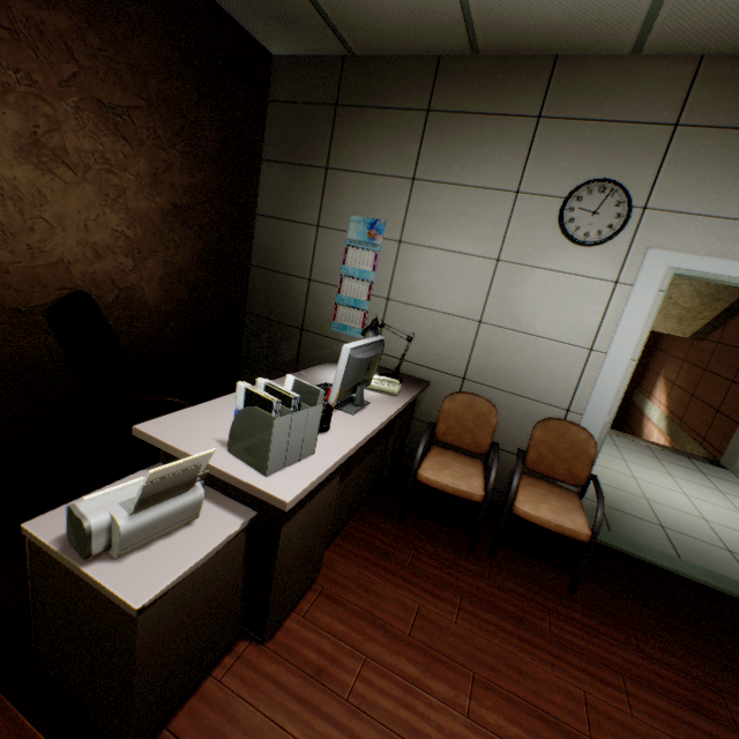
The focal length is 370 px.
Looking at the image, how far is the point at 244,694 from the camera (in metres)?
1.49

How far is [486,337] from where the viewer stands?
2982 mm

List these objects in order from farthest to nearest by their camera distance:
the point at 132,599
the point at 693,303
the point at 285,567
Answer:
the point at 693,303 > the point at 285,567 > the point at 132,599

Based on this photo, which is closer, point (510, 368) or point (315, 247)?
point (510, 368)

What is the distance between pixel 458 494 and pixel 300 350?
6.77ft

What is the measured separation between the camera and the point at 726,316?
6.27 m

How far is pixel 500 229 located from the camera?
9.19ft

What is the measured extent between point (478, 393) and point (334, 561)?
1.71 meters

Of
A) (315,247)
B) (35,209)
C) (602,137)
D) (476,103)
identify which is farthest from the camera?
(315,247)

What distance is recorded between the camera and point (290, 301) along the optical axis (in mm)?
3652

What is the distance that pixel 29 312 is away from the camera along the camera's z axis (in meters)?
2.20

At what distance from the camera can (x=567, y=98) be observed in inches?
98.3

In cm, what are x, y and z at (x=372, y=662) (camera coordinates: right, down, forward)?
(1, 135, 171)

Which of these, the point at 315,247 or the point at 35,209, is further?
the point at 315,247

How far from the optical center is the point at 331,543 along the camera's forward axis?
7.74 ft

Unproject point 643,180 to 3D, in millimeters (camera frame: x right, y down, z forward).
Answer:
(1795, -1235, 2418)

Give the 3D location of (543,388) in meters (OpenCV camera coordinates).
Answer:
(1.36, 0.15, 2.88)

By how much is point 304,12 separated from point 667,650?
15.2ft

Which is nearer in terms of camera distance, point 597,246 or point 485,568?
point 485,568

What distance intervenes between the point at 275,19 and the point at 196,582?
11.9 feet

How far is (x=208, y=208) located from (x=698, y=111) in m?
3.48

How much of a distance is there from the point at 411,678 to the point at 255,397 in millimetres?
1458

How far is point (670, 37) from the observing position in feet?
6.97
